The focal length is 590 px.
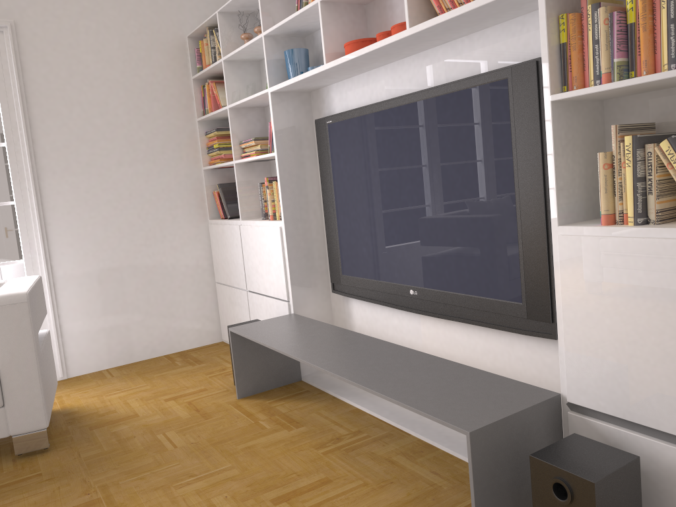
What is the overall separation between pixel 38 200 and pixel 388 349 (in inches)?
111

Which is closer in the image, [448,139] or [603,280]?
[603,280]

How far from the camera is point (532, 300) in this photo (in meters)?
2.32

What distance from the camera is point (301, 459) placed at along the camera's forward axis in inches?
104

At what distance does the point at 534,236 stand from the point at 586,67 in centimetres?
68

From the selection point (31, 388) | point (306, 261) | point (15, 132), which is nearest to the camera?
point (31, 388)

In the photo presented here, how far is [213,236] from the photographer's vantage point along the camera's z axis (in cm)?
469

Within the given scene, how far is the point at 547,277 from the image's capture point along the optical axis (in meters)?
2.25

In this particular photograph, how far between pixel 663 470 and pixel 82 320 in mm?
3824

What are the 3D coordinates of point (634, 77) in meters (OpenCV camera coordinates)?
(0.86, -0.48, 1.71)

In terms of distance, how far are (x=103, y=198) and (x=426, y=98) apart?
272 cm

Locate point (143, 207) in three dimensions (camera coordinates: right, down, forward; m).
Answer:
(-1.49, -0.26, 4.50)

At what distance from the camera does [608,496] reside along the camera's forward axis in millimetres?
1566

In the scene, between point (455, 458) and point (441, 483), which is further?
point (455, 458)

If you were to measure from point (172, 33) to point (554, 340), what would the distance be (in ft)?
12.1

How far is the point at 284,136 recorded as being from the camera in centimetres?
361

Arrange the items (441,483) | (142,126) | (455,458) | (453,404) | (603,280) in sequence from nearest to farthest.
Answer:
1. (603,280)
2. (453,404)
3. (441,483)
4. (455,458)
5. (142,126)

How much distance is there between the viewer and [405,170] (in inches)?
113

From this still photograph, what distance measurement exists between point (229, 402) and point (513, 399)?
1951 mm

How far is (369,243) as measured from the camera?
10.6 ft

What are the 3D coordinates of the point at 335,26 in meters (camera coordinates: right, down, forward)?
(-0.02, -1.11, 3.01)

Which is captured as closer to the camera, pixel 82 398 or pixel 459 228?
pixel 459 228

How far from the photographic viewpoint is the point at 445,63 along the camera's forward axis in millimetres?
2662
